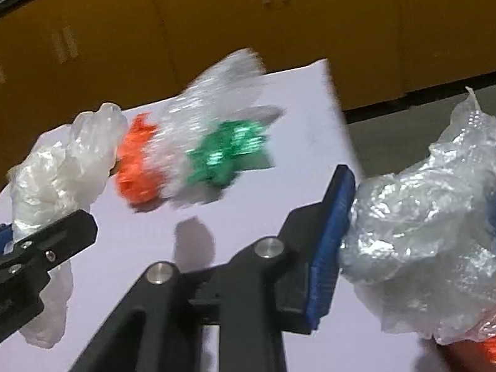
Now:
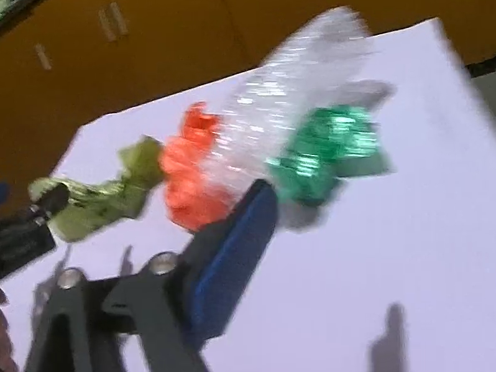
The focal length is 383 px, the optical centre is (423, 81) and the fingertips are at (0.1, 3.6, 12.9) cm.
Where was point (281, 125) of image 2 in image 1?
[198, 129]
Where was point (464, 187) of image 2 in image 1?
[316, 176]
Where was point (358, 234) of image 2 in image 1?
[243, 205]
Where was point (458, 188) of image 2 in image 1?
[312, 176]
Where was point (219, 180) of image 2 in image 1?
[154, 164]
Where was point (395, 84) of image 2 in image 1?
[285, 108]
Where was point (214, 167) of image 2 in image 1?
[152, 155]
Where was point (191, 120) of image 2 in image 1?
[135, 124]
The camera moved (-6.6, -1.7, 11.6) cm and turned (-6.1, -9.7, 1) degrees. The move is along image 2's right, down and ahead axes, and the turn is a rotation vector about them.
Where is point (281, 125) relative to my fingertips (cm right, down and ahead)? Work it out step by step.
Match in image 1: (198, 129)
Lens distortion: too large to triangulate
Depth by eye ~ 23.9 cm
Right of the camera ~ -9.3 cm
Down from the camera ~ 2.9 cm
Offset = (right, down, depth) - fingertips = (-9.3, 2.9, 23.9) - (0.1, 3.6, 12.9) = (-9.4, -0.7, 11.0) cm
Between the fingers? no
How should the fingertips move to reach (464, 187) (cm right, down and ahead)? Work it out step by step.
Match in image 1: (316, 176)
Lens distortion: too large to triangulate
Depth by eye ~ 24.9 cm
Right of the camera ~ 2.8 cm
Down from the camera ~ 7.1 cm
Offset = (right, down, depth) - fingertips = (2.8, 7.1, 24.9) - (0.1, 3.6, 12.9) = (2.7, 3.5, 12.0) cm
Between the fingers? no
